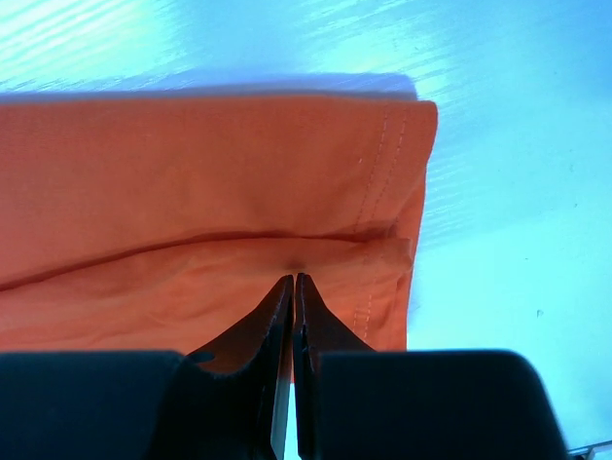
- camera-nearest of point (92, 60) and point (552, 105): Point (92, 60)
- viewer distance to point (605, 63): 13.8 cm
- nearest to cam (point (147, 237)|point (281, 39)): Point (281, 39)
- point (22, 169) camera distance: 13.3 cm
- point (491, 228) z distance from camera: 18.0 cm
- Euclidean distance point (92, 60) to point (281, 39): 5.9 cm
